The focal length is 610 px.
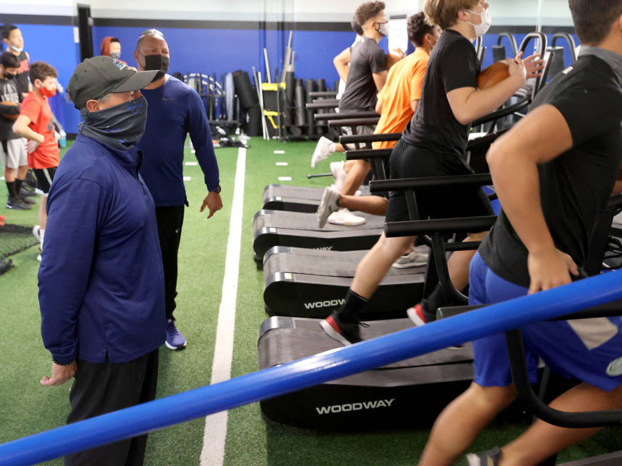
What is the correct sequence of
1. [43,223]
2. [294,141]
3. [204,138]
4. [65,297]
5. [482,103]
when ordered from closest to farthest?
[65,297] → [482,103] → [204,138] → [43,223] → [294,141]

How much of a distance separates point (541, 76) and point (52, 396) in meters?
3.17

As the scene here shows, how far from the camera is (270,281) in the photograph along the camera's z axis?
3.63 metres

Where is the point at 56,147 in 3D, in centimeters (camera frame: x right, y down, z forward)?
(-217, -73, 522)

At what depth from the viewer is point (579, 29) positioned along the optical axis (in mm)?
1415

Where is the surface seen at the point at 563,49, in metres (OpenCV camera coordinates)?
(2.04, -1.48, 4.85)

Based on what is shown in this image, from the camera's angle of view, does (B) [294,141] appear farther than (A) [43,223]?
Yes

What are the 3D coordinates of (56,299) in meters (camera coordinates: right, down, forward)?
(-0.70, 0.18, 1.69)

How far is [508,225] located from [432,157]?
1.22 m

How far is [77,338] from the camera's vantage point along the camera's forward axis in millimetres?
1800

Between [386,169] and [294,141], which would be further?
[294,141]

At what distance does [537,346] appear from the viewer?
150 centimetres

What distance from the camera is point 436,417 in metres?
2.55

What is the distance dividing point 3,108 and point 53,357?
5153 mm

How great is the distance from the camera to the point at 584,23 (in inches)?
55.0

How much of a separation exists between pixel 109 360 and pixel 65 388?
1311 millimetres

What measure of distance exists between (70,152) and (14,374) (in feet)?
5.77

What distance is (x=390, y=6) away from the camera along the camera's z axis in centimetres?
1062

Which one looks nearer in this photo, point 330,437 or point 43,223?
point 330,437

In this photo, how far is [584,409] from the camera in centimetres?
146

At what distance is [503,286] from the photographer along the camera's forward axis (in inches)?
59.8

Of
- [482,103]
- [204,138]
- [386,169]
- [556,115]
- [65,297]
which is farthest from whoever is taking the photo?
[386,169]

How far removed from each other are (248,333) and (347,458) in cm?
128
